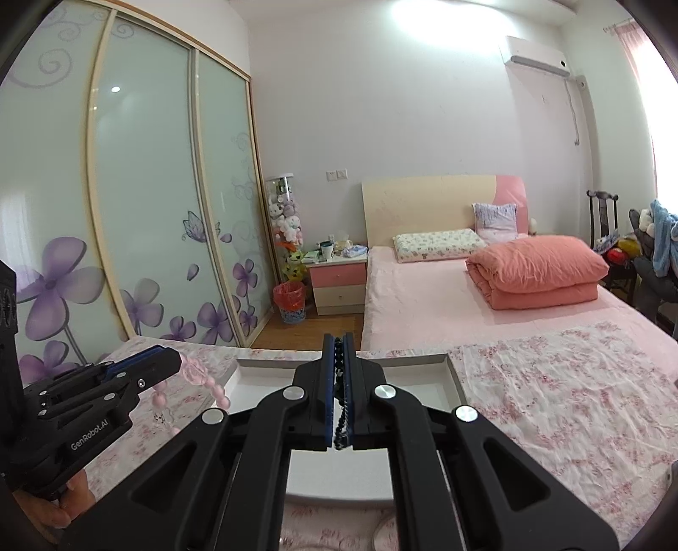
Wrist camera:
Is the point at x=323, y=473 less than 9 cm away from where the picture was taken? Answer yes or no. no
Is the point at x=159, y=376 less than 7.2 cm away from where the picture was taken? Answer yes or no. no
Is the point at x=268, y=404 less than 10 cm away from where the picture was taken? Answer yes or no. yes
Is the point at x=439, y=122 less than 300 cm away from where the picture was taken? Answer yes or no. yes
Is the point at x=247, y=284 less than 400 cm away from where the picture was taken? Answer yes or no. yes
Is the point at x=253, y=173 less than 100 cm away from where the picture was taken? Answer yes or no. no
